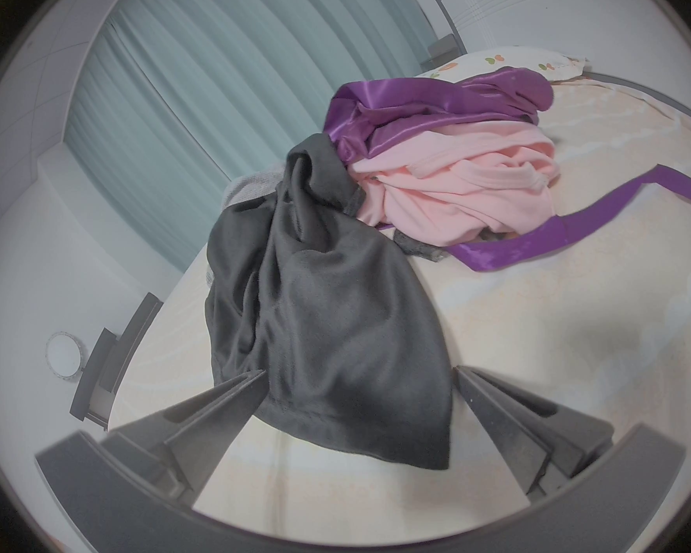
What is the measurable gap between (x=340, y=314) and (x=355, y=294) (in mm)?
16

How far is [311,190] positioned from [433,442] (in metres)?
0.195

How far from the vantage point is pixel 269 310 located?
6.53 inches

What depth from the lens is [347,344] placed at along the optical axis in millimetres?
118

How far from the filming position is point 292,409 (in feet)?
0.363

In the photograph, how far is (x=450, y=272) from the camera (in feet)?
0.396

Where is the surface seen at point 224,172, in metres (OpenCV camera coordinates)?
(-0.949, -0.798, 1.329)

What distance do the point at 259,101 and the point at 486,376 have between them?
1591 mm

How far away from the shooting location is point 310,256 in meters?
0.146

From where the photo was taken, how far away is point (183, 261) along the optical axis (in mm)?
2098

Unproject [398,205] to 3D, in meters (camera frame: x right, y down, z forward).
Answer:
(0.042, -0.058, 0.155)

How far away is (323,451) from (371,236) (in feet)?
0.477

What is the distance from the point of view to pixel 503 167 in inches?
3.64

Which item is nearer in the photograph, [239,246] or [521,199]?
[521,199]

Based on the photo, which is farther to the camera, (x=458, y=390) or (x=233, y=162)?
(x=233, y=162)

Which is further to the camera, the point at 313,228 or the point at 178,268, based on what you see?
the point at 178,268

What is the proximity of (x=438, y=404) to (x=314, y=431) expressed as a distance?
6.9cm

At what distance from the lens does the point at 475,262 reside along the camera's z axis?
10.9 centimetres

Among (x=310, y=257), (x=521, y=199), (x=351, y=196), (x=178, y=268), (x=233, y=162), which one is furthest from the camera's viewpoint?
(x=178, y=268)

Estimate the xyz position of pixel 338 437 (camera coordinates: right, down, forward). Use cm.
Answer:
(-0.4, 8.4, 8.9)

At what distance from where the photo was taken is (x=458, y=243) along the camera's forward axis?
0.385 ft

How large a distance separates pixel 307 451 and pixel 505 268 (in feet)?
0.518

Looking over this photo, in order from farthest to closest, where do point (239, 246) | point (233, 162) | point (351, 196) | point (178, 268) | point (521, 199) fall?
point (178, 268) > point (233, 162) > point (239, 246) > point (351, 196) > point (521, 199)
